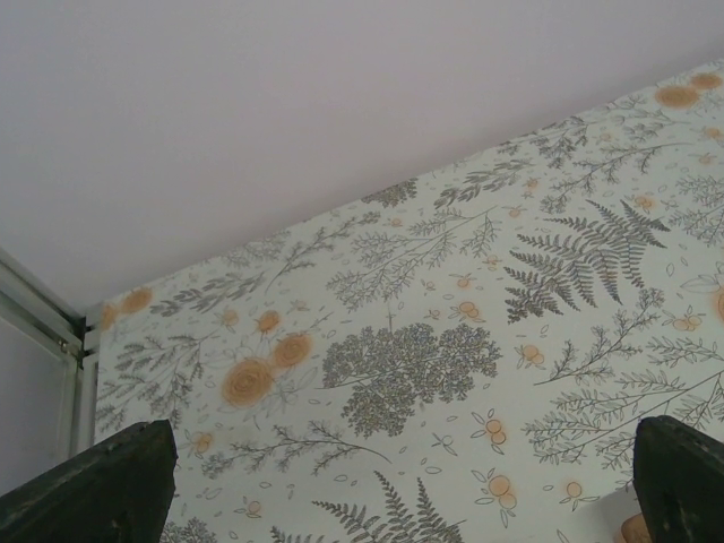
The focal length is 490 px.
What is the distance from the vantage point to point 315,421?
0.345m

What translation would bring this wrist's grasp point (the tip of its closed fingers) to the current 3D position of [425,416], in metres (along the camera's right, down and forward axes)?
(0.036, 0.064, 0.233)

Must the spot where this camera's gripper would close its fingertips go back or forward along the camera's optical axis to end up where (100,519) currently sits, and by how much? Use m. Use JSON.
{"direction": "back", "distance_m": 0.018}

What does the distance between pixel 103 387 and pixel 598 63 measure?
1.799 feet

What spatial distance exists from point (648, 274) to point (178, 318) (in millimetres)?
388

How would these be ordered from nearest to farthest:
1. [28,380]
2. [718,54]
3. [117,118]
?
[117,118] → [28,380] → [718,54]

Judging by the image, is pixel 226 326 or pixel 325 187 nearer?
pixel 226 326

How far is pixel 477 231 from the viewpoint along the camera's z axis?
0.423 meters

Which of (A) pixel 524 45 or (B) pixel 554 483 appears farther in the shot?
(A) pixel 524 45

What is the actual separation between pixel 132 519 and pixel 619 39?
0.554 meters

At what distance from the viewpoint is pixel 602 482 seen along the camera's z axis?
27.6 cm

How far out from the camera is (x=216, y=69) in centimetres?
38.9

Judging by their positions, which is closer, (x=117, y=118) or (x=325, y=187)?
(x=117, y=118)

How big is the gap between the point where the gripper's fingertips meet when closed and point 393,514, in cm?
22.8

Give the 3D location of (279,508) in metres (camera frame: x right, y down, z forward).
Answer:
(-0.051, 0.150, 0.312)

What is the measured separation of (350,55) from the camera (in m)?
0.409

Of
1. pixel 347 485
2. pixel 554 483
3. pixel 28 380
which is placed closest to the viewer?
pixel 554 483

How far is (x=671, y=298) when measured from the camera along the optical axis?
338 mm

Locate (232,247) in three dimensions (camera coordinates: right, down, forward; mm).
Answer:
(-129, -24, 500)

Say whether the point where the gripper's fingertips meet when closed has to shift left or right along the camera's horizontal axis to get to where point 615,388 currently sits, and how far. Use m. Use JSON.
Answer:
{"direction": "right", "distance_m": 0.158}

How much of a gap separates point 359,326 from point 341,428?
0.271 feet

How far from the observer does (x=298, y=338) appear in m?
0.395

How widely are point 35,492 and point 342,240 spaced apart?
390 mm

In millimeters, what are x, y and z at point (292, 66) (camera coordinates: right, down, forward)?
(-56, -168, 403)

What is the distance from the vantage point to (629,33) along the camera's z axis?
0.466 metres

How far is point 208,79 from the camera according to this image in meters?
0.392

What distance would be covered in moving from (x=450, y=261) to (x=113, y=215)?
29.9 cm
